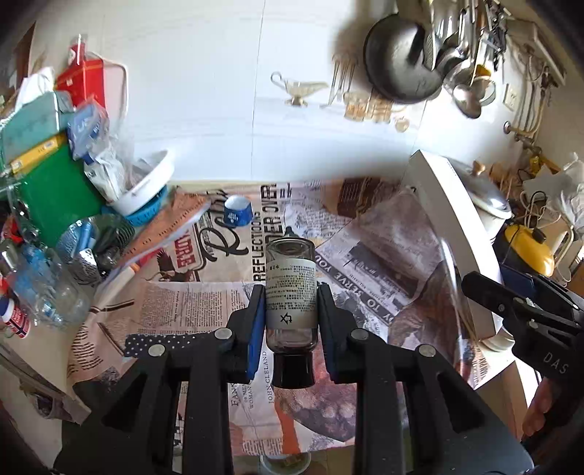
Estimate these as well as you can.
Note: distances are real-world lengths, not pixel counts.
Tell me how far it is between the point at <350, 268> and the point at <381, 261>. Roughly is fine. Around 73mm.
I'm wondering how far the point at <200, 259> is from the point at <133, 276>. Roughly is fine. My estimate is 134mm.
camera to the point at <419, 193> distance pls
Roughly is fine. 422mm or so.
